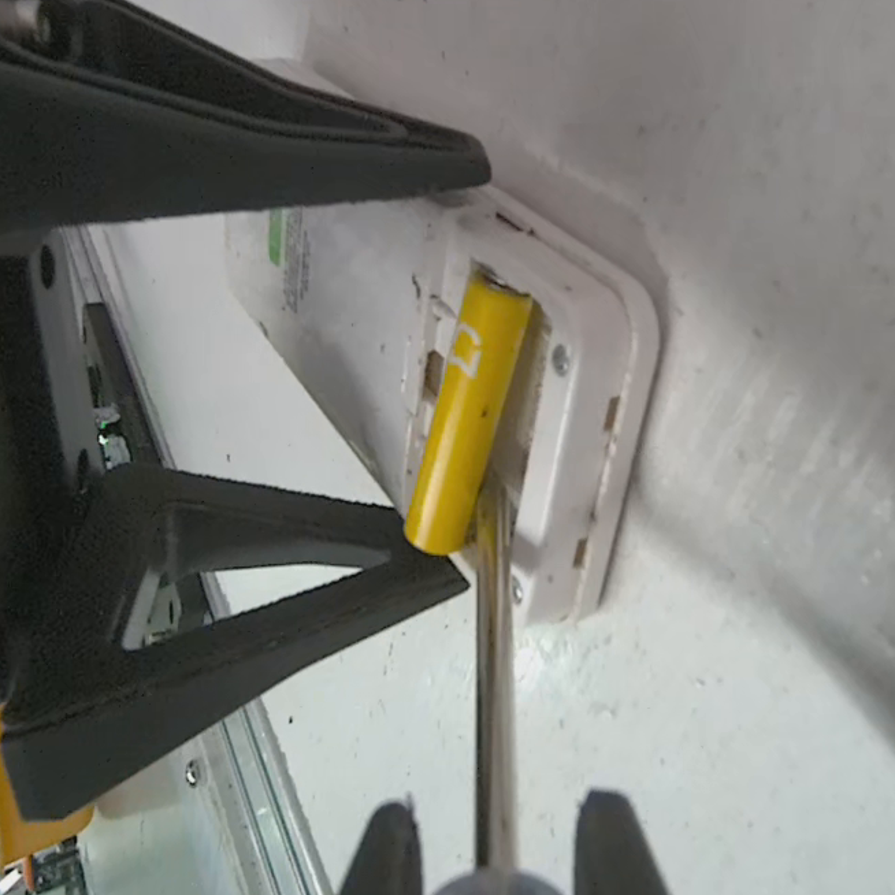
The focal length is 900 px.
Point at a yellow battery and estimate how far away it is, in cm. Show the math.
Position in the image: (493, 311)
Edge pixels: (427, 552), (504, 288)
Size in the image = √((504 - 427)² + (552 - 288)²) = 275 px
Actual size ≈ 4.3 cm
Distance = focal length · actual size / size in the image = 900 · 4.3 / 275 = 14.1 cm
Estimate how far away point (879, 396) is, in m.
0.10
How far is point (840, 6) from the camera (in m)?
0.10
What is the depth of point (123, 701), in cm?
14.0
